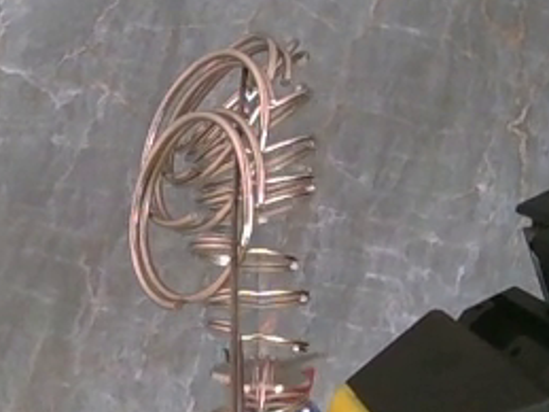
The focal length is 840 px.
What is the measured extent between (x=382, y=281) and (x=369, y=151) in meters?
0.07

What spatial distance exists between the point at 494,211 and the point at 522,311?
223mm

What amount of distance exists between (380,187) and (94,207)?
0.14 m

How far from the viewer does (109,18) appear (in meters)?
0.43

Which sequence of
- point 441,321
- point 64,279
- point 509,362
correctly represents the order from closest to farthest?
point 509,362 < point 441,321 < point 64,279

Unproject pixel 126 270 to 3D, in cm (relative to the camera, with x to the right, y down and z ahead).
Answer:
(-7.4, 3.3, 41.3)

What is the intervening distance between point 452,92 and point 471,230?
0.230 ft

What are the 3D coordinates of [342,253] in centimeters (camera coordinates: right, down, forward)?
(3.4, 2.4, 42.0)

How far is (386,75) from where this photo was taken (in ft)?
1.42

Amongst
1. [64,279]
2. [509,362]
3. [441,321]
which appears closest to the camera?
[509,362]

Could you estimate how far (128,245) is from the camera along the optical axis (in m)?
0.41

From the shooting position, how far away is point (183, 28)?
43.1 centimetres

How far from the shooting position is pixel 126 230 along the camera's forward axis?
16.38 inches

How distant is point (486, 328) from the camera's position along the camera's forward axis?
21.6 cm

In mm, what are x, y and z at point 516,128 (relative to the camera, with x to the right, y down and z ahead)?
(121, -38, 433)

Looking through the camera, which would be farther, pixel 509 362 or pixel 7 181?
pixel 7 181

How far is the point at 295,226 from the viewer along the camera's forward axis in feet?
1.38

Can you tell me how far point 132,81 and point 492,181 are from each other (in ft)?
0.62

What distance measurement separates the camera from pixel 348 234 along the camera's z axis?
422 millimetres

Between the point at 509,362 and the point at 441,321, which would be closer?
the point at 509,362

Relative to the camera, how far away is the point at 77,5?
430mm

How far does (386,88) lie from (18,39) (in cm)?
18.8

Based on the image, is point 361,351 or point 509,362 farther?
point 361,351
